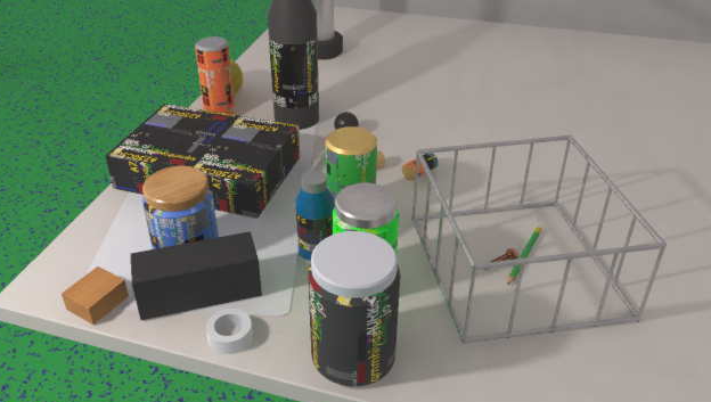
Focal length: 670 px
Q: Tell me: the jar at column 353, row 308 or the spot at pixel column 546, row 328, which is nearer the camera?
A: The jar at column 353, row 308.
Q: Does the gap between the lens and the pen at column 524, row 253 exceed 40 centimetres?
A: Yes.
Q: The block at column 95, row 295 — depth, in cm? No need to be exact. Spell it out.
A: Seventy-five centimetres.
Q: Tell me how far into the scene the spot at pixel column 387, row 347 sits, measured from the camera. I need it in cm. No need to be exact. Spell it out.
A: Sixty-seven centimetres.
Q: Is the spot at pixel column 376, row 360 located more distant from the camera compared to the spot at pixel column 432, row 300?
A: No.
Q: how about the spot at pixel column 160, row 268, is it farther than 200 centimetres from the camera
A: No.
